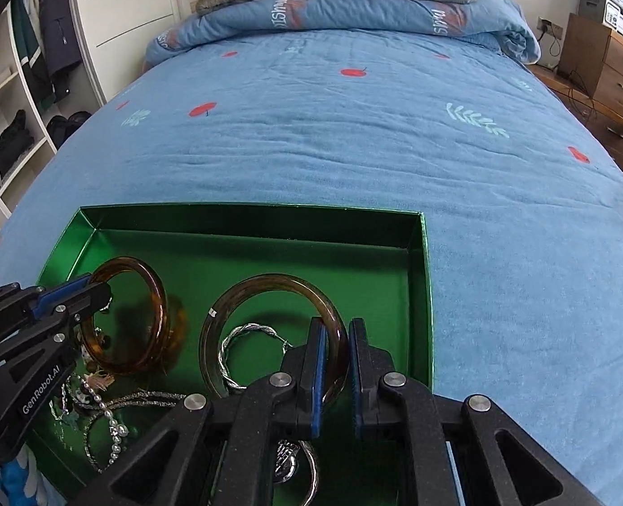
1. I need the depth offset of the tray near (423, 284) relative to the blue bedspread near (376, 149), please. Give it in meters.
-0.124
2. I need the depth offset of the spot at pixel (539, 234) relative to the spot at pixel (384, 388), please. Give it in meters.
0.099
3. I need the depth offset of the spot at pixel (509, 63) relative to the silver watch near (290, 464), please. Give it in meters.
0.457
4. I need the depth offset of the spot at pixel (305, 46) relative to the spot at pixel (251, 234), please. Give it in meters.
0.368
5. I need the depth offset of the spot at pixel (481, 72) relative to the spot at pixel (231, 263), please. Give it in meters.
0.259
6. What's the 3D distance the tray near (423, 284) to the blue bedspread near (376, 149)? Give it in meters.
0.169
